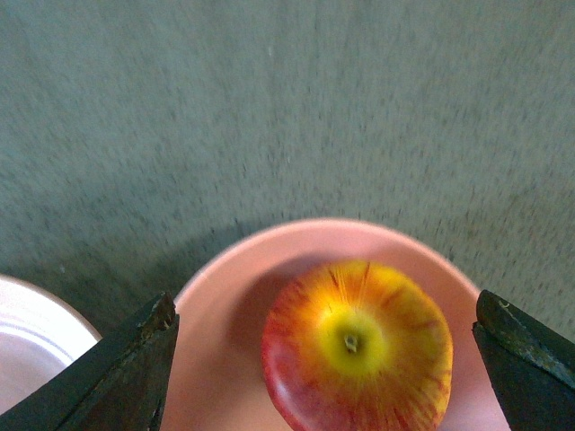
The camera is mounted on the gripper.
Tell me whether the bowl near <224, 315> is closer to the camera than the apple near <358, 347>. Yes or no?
No

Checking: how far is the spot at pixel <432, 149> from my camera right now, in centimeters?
Somewhere near 24.5 cm.

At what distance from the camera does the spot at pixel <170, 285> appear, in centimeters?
The camera is 18.4 cm from the spot at pixel <170, 285>.

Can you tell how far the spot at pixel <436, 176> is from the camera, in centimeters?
Estimated at 23.4 cm.

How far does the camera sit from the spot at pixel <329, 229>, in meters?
Roughly 0.145 m.

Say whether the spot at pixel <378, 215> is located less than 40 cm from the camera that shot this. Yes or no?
Yes

